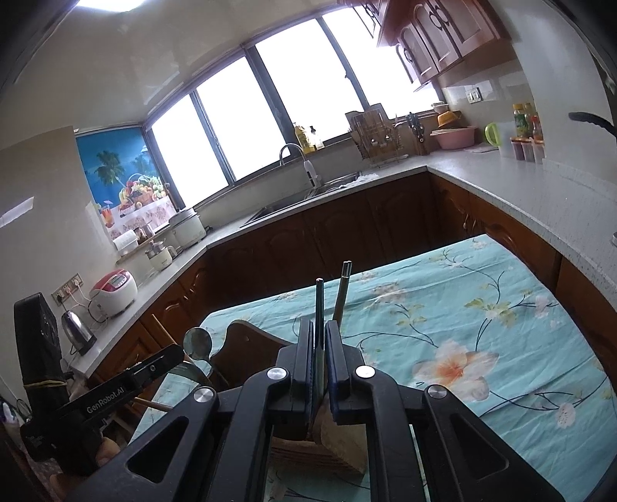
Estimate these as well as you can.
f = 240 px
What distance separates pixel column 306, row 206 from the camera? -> Roughly 1.16 meters.
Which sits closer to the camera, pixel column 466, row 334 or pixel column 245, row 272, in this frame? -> Pixel column 466, row 334.
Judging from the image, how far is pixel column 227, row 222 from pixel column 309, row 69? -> Roughly 1.38 meters.
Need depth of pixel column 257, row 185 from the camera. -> Roughly 1.70 meters.
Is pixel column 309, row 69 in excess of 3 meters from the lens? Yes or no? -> No.
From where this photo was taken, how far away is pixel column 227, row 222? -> Roughly 1.86 meters.
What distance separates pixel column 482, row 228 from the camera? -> Roughly 0.58 meters.
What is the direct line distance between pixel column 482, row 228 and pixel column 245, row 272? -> Roughly 1.25 meters.
